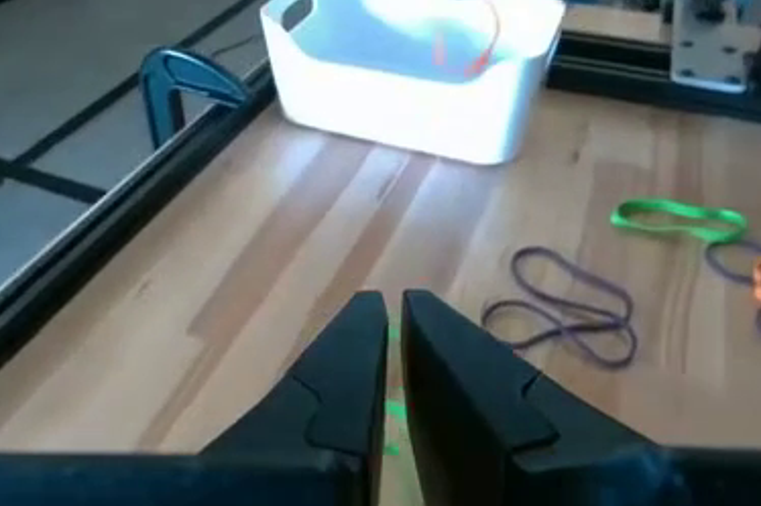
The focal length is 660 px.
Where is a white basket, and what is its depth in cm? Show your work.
Position in the image: (363, 82)
Edges: (261, 19), (542, 80)
Size in the image = sqrt((542 - 261)^2 + (80 - 19)^2) = 288 px
True size ≈ 19.0 cm
Depth = focal length * true size / size in the image = 660 * 19.0 / 288 = 43.5 cm
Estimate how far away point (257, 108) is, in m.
0.494
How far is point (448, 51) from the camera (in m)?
0.538
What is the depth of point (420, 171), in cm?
43.6
